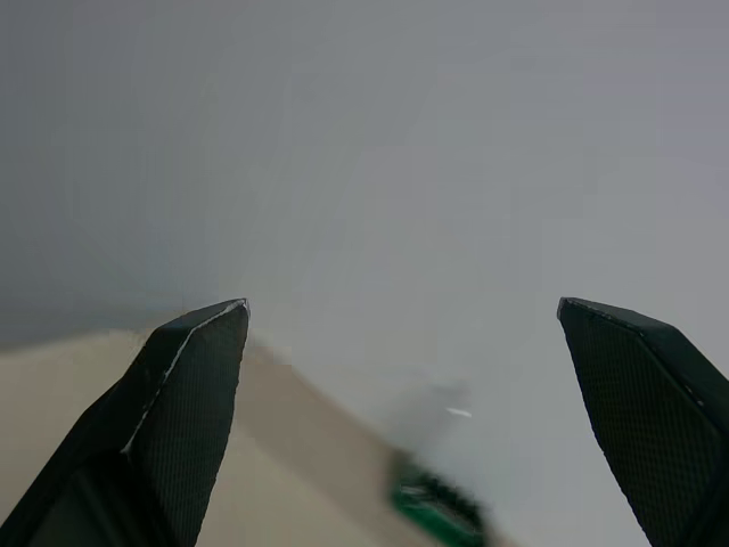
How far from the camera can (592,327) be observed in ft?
0.292

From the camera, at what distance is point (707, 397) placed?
60 mm

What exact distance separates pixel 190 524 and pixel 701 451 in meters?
0.074

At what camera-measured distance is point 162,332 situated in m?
0.075

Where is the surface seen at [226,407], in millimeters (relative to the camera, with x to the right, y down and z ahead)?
(-27, 26, 87)

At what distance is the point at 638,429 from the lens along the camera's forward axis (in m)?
0.072

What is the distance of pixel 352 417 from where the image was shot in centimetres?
72.3

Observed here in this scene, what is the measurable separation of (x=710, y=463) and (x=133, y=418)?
0.251 feet

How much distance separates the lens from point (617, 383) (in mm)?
79

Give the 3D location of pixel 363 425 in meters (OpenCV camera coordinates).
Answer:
(-0.003, 0.241, 0.720)

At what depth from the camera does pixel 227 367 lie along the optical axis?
0.089 m

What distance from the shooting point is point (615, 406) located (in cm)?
7.9

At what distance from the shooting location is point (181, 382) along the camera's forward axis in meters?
0.068

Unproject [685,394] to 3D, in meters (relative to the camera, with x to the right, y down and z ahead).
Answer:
(0.045, 0.017, 0.062)
